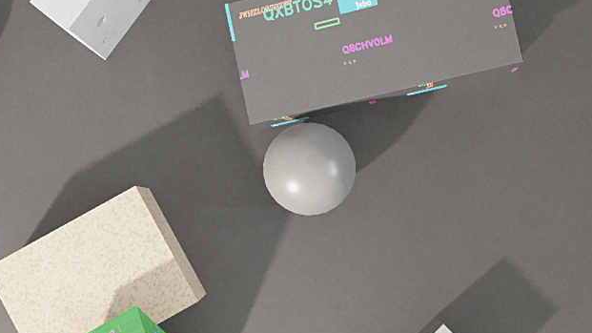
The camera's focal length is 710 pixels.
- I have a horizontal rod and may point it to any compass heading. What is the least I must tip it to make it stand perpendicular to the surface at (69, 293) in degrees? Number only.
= 90
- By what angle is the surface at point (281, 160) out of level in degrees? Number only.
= 38
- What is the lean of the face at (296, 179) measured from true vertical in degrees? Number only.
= 66
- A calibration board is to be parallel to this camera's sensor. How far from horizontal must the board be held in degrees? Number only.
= 4
